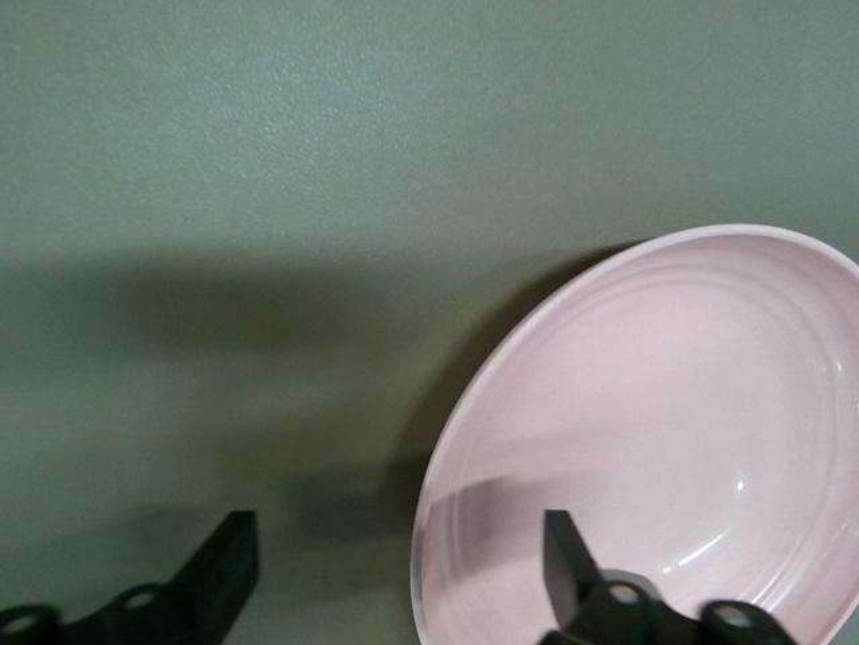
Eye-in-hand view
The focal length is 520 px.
Input: Which way should you move, and how far in each direction, so you point directly at the pink plate near 671,430 in inches?
Output: right 3.9in, then up 0.9in
Input: In gripper-forward terms, how far away is the pink plate near 671,430 from the tips in inches?
Output: about 1.1in
